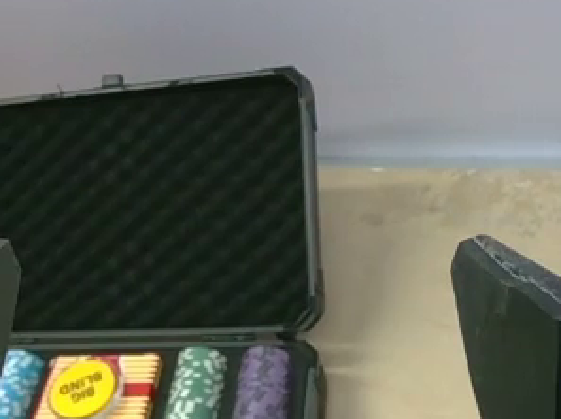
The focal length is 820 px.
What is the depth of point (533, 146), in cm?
78.5
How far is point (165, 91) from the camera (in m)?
0.689
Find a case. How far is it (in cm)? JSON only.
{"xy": [140, 185], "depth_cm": 69.7}
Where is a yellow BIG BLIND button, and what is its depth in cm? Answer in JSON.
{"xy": [84, 393], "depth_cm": 60.3}
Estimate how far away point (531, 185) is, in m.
0.753
